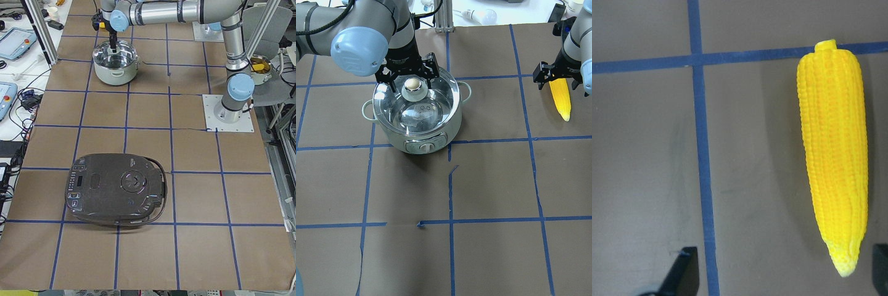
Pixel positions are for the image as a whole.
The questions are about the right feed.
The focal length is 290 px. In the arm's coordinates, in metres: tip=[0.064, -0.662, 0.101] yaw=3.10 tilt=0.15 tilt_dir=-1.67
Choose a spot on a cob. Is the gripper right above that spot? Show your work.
Cob: pixel (835, 160)
Spot straight below the gripper: (775, 216)
Error right in the image: about 0.045 m
Error up in the image: about 0.050 m
Image right, in the arm's axes = (cos(yaw), sin(yaw)) = (cos(3.10), sin(3.10)) = (-0.999, 0.042)
Image up, in the arm's axes = (-sin(yaw), cos(yaw)) = (-0.042, -0.999)
Move = error right * image right + error up * image up = 0.045 * (-0.999, 0.042) + 0.050 * (-0.042, -0.999) = (-0.047, -0.048) m
Target = tip + move = (0.064, -0.662) + (-0.047, -0.048) = (0.017, -0.710) m
Distance to move = sqrt((-0.047)^2 + (-0.048)^2) = 0.067 m
Lined up (within 0.02 m)? 0.067 >= 0.02, so no
